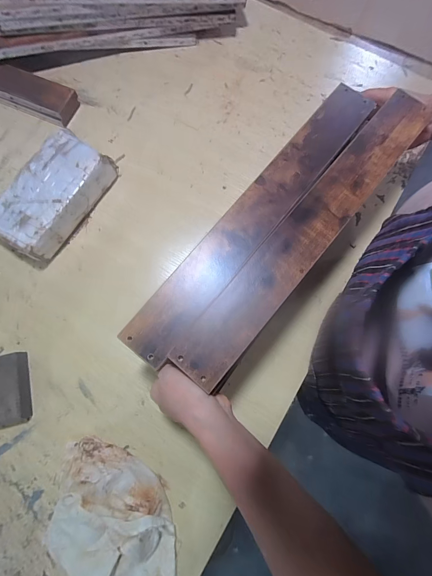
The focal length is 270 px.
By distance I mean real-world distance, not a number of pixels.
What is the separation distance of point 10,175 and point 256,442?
0.616 metres

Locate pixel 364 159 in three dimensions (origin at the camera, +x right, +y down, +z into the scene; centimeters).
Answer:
(18.9, -16.3, 34.8)

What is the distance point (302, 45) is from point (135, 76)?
0.373m

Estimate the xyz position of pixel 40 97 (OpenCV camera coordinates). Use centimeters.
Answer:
(-33.6, -36.4, 52.3)

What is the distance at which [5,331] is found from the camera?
45.0 cm

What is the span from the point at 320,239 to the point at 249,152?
0.994 feet

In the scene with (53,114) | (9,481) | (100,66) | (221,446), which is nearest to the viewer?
(221,446)

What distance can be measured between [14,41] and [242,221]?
1.920ft

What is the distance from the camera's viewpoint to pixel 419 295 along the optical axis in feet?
0.736

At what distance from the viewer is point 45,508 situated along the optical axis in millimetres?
392

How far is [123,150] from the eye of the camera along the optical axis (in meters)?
0.531

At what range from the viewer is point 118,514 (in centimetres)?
34.8

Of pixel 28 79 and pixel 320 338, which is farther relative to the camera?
pixel 28 79

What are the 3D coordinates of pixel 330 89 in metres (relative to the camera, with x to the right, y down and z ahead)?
(0.242, -0.417, 0.575)

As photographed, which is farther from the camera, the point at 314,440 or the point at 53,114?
the point at 314,440

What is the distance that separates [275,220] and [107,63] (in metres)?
0.561

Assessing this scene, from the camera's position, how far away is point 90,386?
1.421ft

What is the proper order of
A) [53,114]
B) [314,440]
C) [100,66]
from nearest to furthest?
[53,114] → [100,66] → [314,440]

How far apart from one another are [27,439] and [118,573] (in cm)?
22.3

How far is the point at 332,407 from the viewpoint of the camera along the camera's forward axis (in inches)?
15.19

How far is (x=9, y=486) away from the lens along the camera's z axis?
39.8 centimetres

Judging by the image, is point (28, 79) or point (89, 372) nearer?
point (89, 372)

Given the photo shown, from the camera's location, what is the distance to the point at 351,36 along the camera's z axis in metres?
0.616
